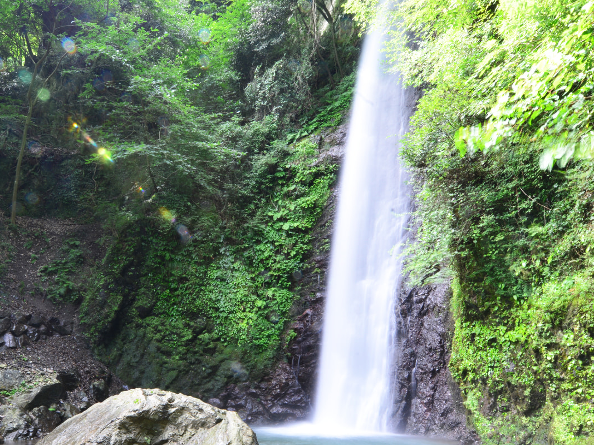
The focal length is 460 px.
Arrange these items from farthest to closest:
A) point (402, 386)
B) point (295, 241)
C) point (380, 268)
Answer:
point (295, 241) → point (380, 268) → point (402, 386)

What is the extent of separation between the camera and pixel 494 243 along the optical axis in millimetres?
6371

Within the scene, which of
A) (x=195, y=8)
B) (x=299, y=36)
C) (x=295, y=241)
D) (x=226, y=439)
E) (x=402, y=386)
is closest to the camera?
(x=226, y=439)

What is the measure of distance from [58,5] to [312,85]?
8.23 meters

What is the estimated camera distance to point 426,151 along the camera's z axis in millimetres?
7067

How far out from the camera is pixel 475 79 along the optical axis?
21.3 feet

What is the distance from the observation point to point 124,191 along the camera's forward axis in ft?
41.7

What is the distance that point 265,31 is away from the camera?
1459 centimetres

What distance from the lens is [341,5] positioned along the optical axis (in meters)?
13.6

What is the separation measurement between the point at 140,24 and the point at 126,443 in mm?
12885

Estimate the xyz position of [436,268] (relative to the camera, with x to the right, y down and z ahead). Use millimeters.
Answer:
(2120, 721, 7573)

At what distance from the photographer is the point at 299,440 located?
7502mm

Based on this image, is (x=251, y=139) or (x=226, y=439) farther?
(x=251, y=139)

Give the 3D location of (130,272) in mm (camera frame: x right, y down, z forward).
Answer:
(-4166, 1235, 10959)

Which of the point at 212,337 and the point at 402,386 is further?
the point at 212,337

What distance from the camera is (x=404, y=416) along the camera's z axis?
780 centimetres

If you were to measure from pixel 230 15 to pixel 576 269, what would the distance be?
14.4 meters

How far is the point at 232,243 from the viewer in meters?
11.4

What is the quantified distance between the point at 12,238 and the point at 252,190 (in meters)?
6.92

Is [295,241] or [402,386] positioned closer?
[402,386]

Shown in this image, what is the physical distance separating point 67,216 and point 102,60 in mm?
4938

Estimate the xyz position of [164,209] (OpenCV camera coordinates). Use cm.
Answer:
(-350, -32, 1162)

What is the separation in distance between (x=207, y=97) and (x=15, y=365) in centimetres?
944
